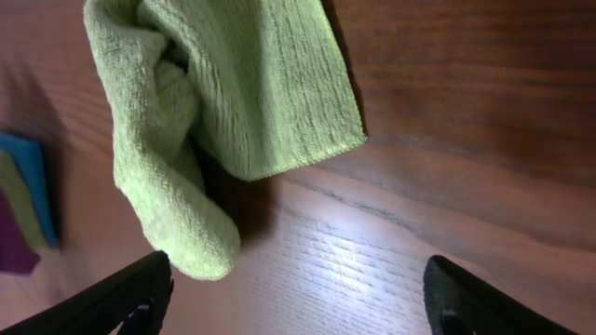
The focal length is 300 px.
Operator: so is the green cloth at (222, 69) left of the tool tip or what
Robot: Yes.
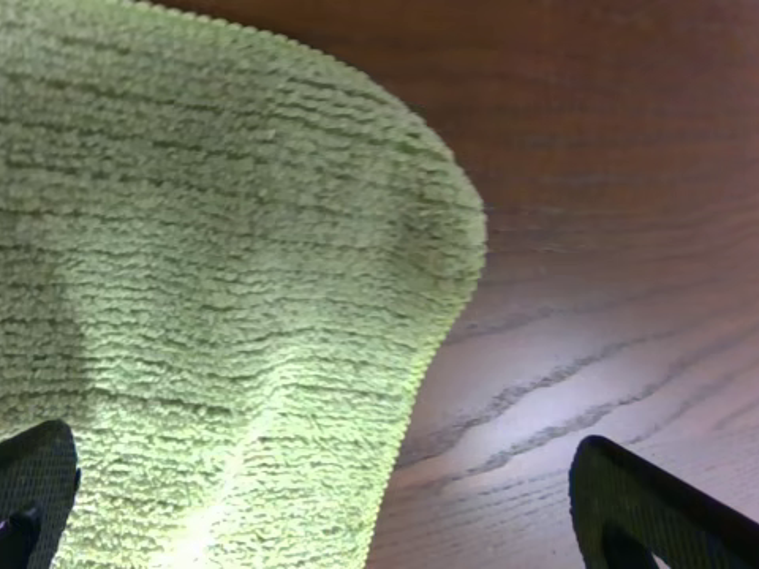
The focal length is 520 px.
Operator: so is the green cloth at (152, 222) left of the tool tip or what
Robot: Yes.
